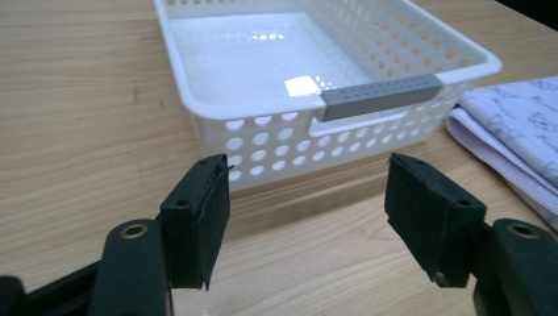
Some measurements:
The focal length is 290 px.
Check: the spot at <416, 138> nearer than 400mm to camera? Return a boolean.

true

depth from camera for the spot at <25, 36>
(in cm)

29.6

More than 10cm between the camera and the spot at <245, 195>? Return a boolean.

true

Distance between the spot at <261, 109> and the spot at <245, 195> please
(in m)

0.081

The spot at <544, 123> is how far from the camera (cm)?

25.2

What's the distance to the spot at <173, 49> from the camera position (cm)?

15.8

